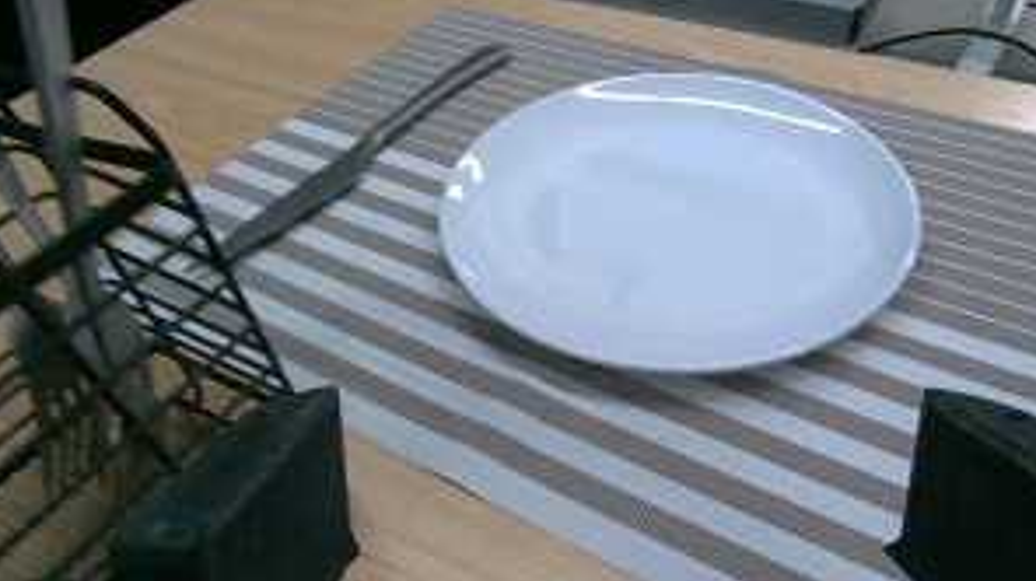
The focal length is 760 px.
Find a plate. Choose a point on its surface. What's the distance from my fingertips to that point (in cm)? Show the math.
Where the fingertips would meet: at (618, 432), depth ≈ 11.2 cm
Plate: at (684, 215), depth ≈ 33.8 cm
Forward = object depth - fingertip depth = 33.8 - 11.2 = 22.6 cm
Right of the fingertips ≈ 4.7 cm
Down from the fingertips ≈ -8.3 cm
Straight-line distance = √(forward² + right² + down²) = √(22.6² + 4.7² + (-8.3)²) = 24.5 cm
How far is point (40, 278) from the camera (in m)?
0.152
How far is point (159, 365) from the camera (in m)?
0.302
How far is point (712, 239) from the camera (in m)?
0.327
